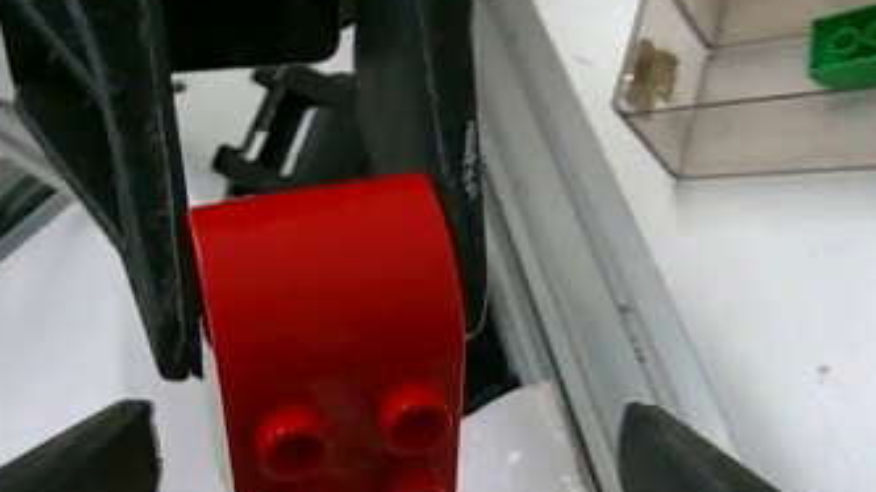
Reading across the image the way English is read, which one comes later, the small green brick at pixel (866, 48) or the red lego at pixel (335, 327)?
the small green brick
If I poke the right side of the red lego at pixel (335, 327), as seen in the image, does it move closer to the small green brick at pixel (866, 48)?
no
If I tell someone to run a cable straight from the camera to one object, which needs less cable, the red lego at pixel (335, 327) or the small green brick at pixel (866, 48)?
the red lego
